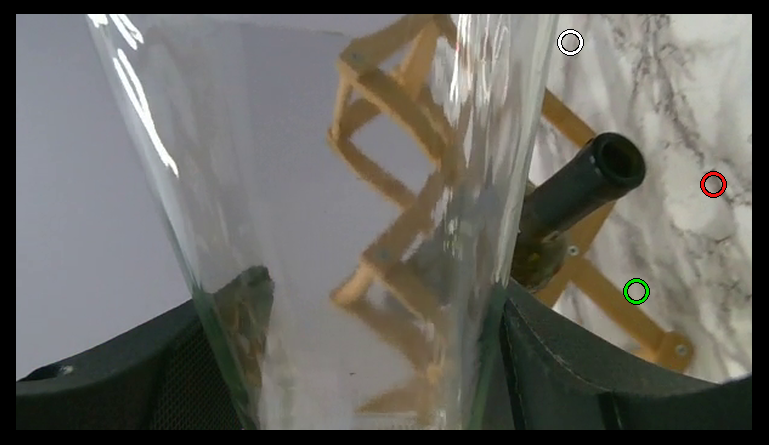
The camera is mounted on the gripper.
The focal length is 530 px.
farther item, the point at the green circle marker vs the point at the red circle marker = point at the green circle marker
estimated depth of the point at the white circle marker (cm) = 51.7
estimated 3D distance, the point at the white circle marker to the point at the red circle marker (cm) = 22.5
